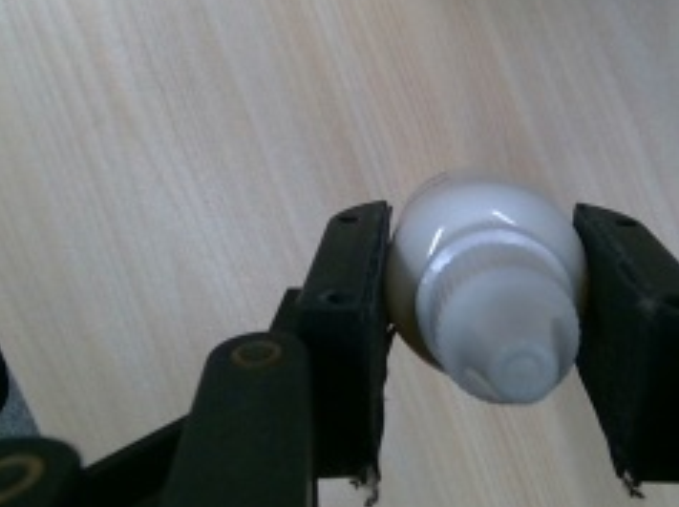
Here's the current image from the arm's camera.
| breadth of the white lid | 2.2 centimetres |
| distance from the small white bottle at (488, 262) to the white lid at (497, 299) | 0.6 centimetres |
